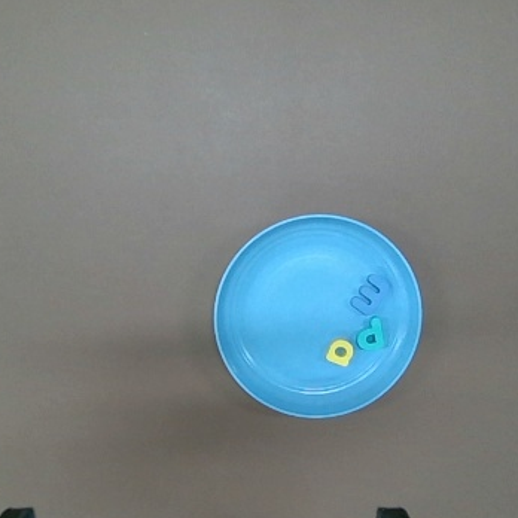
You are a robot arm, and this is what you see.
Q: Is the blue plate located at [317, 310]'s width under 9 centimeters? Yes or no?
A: No.
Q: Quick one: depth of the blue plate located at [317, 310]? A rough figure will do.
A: 56 centimeters.
